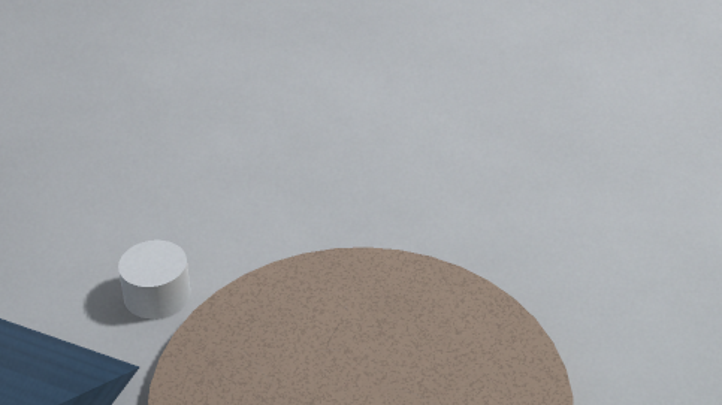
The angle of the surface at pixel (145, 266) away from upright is 90°.
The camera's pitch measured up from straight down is 49°.
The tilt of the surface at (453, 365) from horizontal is 0°.
